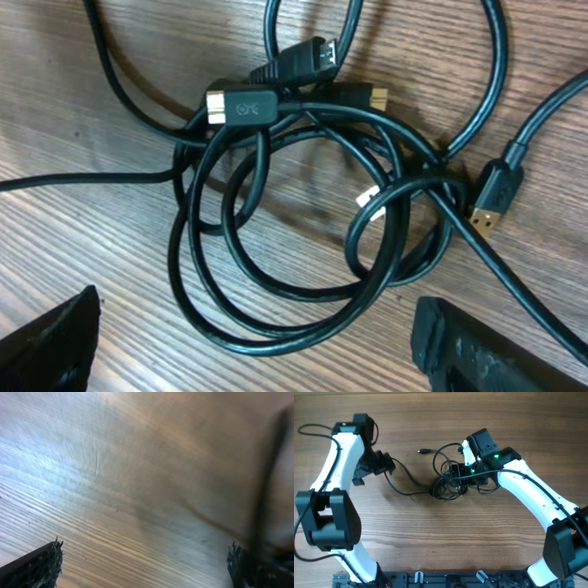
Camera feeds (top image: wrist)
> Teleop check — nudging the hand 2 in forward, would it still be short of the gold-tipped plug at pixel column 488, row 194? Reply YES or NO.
YES
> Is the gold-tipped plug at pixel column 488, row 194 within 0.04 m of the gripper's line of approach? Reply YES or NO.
NO
